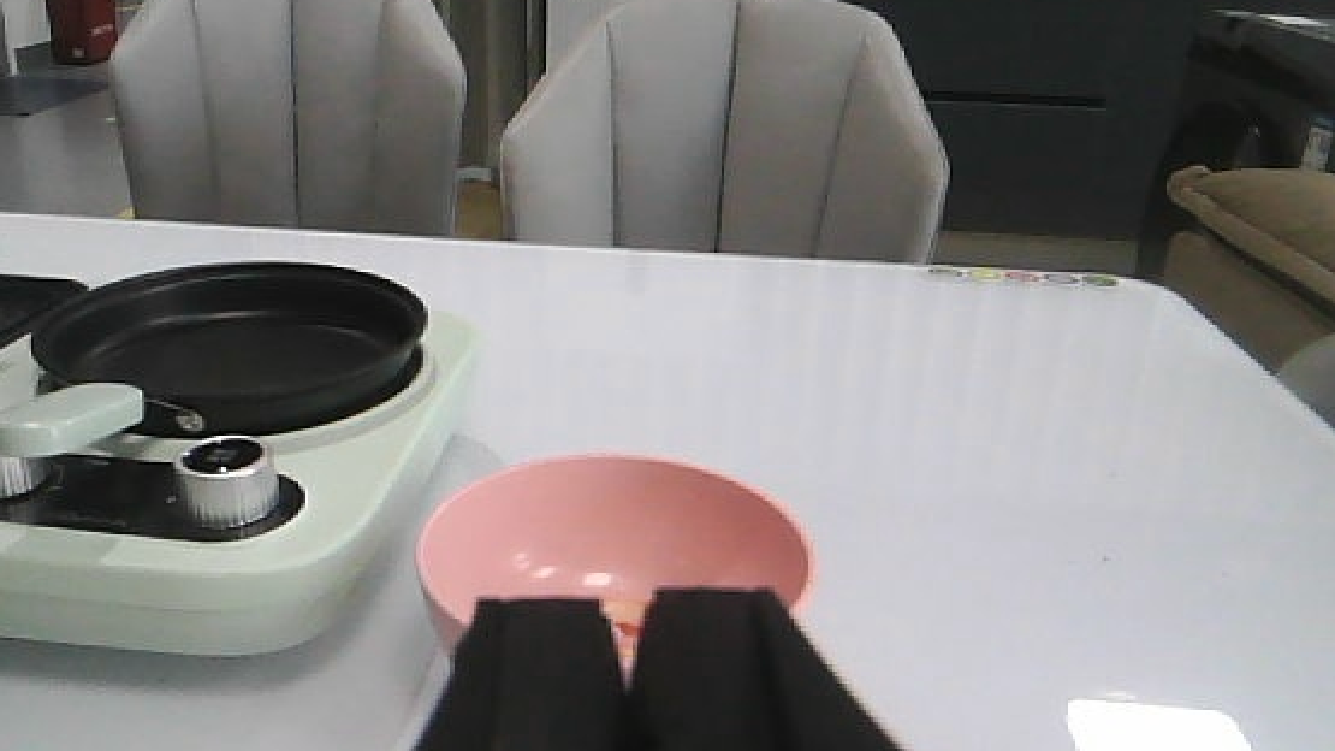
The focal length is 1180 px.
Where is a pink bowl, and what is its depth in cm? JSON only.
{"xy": [609, 530], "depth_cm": 44.0}
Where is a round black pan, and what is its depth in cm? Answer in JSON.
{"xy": [265, 350], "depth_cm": 54.8}
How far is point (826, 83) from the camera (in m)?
1.291
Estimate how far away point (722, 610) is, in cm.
10.7
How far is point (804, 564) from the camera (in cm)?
38.8
